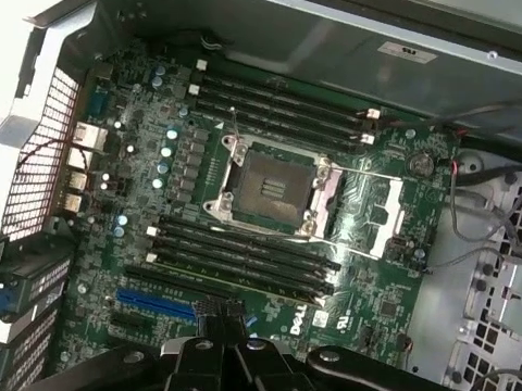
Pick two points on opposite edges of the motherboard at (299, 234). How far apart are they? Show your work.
Actual span ≈ 30.4 cm
Edges: (62, 203), (429, 251)
Span in pixels = √((429 - 62)² + (251 - 203)²) = 370 px
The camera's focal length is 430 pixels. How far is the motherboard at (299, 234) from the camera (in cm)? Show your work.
Depth = focal length × actual span / span in pixels = 430 × 30.4 / 370 = 35.3 cm
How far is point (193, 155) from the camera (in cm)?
34.6
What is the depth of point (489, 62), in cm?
20.8
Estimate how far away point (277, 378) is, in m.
0.090
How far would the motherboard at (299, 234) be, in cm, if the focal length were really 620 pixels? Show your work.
Depth = focal length × actual span / span in pixels = 620 × 30.4 / 370 = 50.9 cm
